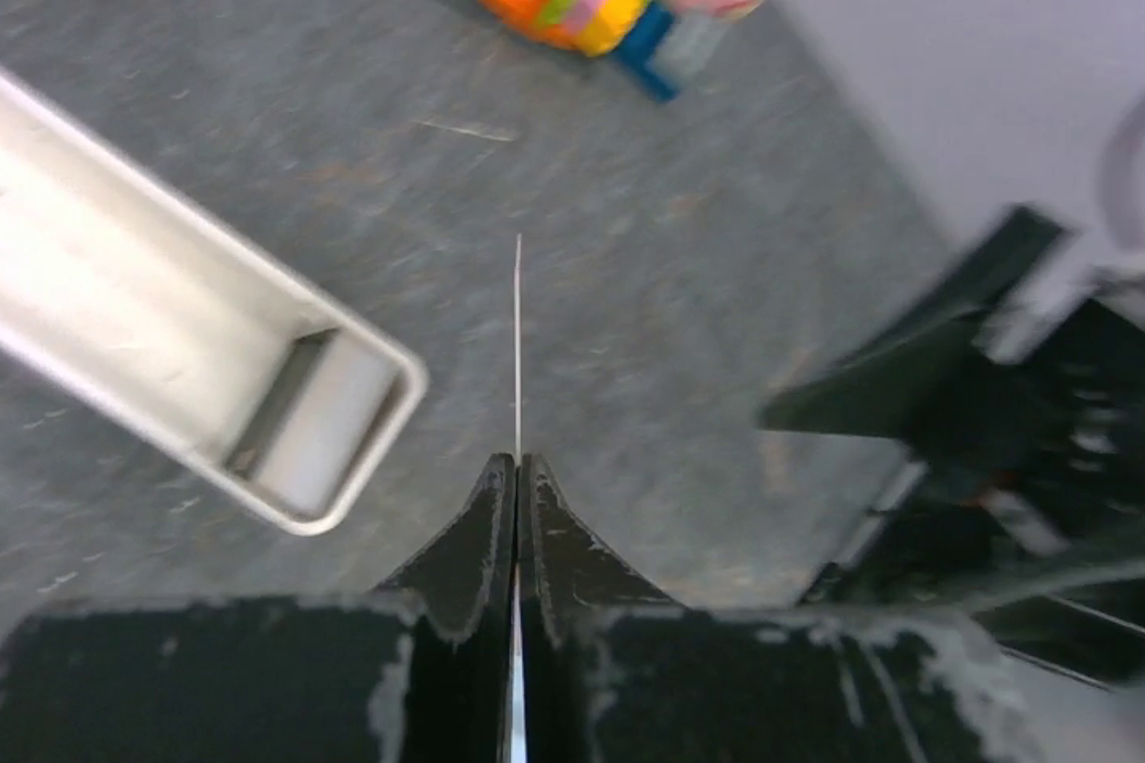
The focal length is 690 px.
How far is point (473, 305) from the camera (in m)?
0.430
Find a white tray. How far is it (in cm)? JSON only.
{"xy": [5, 217], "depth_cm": 33.7}
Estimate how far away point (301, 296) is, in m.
0.328
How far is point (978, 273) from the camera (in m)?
0.247
